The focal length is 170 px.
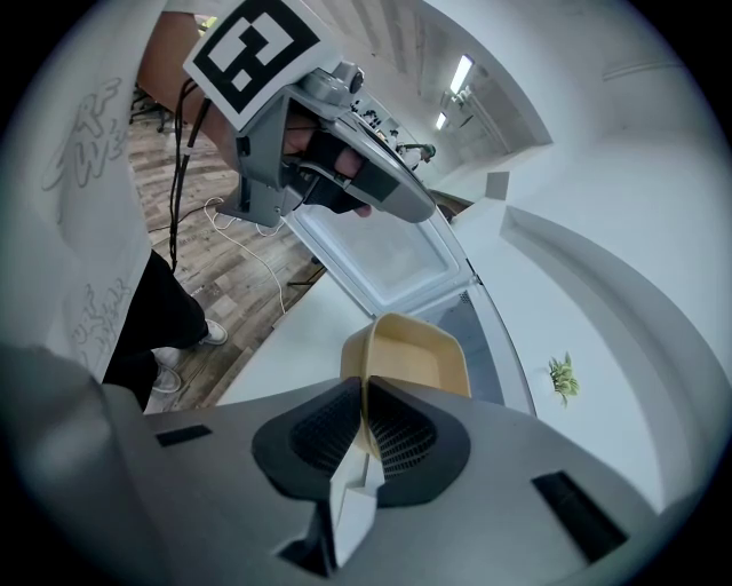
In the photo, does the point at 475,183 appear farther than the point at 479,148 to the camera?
No

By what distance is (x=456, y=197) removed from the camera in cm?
214.0

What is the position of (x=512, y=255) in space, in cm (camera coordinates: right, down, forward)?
(86.7, -19.7, 80.9)

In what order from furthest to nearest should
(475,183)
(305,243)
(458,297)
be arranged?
(475,183)
(305,243)
(458,297)

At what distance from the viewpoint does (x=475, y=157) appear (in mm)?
3654

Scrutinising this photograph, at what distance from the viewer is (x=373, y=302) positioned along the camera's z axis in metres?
0.392

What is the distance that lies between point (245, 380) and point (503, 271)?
1.119 m

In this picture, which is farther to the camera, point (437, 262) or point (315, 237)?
point (315, 237)

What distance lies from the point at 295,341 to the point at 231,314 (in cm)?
83.1

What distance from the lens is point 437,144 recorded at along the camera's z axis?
4.045 meters

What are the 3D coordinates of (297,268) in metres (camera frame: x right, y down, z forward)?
(-0.517, -0.167, 1.303)

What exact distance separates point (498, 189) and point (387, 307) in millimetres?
1390

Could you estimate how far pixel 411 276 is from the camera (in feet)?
1.118

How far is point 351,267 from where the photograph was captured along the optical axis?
0.365m

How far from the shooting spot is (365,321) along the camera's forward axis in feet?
1.297

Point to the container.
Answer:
(412,350)

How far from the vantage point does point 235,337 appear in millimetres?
770

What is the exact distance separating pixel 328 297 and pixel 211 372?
30.96 inches
